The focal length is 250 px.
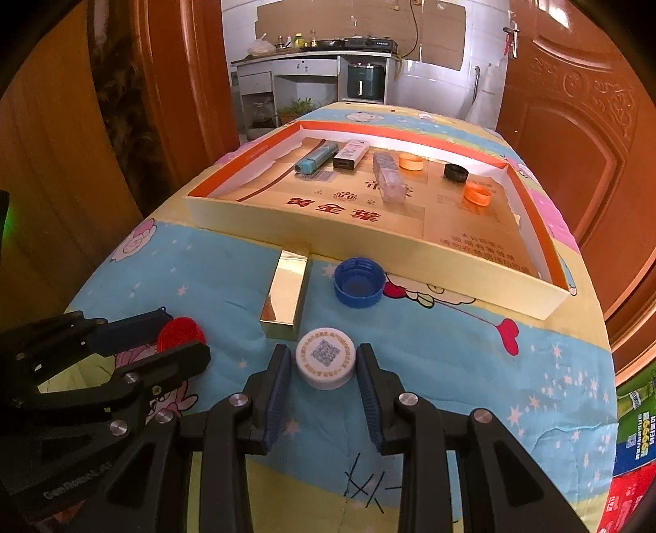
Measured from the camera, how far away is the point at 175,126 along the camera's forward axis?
236 millimetres

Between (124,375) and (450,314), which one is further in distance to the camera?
(450,314)

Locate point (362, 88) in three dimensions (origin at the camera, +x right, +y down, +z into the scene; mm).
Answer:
(260, -1401, 1364)

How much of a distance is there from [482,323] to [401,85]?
86.87 inches

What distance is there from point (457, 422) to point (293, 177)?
255mm

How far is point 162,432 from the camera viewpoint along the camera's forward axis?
0.057 m

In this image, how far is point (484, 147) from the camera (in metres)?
0.356

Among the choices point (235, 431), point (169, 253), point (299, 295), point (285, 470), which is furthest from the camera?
point (169, 253)

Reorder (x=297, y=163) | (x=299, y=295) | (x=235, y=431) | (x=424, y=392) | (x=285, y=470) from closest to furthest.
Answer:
(x=235, y=431) < (x=285, y=470) < (x=424, y=392) < (x=299, y=295) < (x=297, y=163)

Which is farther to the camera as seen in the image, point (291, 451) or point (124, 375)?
point (291, 451)

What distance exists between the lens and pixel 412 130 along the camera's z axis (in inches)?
15.12

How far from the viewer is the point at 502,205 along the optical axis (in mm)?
216

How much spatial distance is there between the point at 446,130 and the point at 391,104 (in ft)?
4.854

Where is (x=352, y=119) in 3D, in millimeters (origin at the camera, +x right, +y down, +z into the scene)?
(56, -346, 436)

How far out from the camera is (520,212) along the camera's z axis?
19.8cm

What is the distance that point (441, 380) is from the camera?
0.382 ft

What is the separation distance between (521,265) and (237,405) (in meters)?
0.206

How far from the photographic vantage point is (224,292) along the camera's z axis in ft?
0.516

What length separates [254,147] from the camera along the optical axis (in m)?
0.244

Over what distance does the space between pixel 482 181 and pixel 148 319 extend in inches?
14.26

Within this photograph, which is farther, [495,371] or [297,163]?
[297,163]

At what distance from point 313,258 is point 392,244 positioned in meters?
0.056

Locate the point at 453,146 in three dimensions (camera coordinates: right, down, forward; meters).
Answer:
(0.167, -0.182, 0.259)
